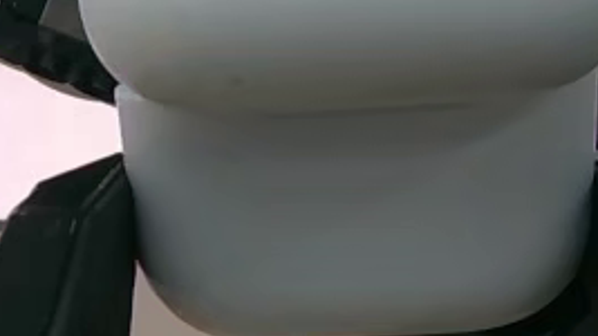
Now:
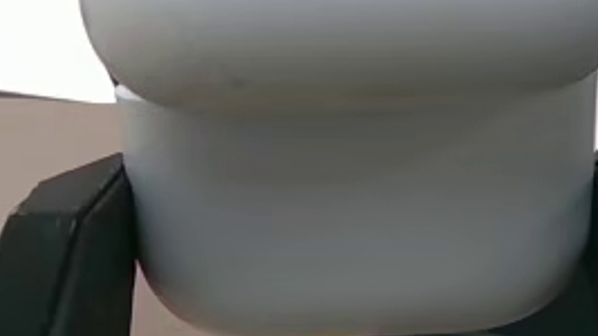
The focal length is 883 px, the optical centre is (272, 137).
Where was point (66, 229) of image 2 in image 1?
on the gripper
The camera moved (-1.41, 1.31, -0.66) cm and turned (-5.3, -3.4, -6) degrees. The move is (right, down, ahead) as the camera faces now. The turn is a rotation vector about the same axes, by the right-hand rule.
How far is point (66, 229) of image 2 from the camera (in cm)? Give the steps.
Same point in image 1: it moves with the camera, so can't triangulate
Estimated depth ≈ 8.0 cm
